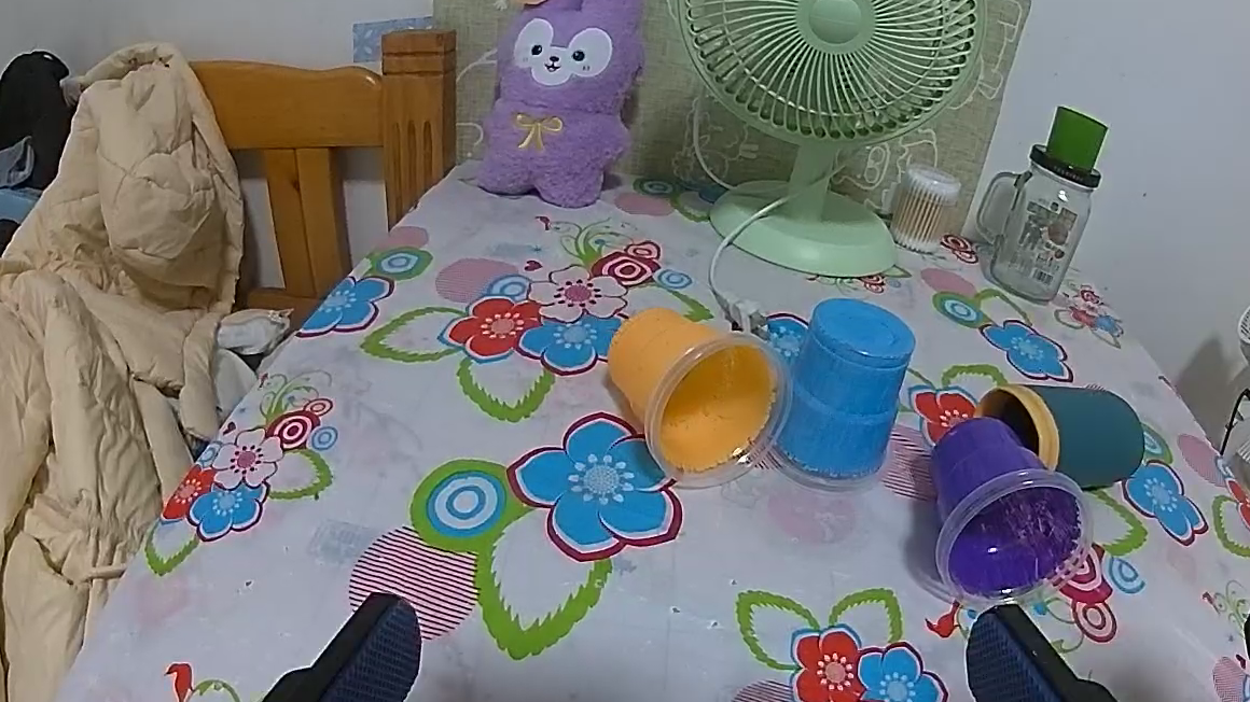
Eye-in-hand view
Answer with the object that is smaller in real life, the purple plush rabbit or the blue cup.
blue cup
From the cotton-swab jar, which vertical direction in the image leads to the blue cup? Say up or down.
down
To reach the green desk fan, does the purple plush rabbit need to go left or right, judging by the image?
right
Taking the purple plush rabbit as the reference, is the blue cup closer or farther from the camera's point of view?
closer
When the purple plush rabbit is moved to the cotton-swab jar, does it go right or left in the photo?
right
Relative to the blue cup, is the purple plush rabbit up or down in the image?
up
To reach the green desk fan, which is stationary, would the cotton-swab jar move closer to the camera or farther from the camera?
closer
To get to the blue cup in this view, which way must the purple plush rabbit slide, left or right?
right
